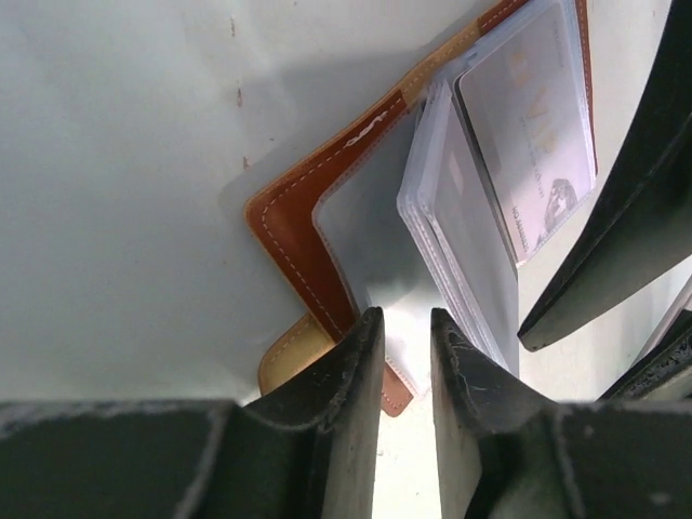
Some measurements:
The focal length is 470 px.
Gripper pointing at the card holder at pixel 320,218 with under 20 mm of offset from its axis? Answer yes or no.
No.
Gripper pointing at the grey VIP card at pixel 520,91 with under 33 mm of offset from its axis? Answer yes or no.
No.
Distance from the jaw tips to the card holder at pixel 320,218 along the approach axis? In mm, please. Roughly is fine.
Approximately 10 mm.
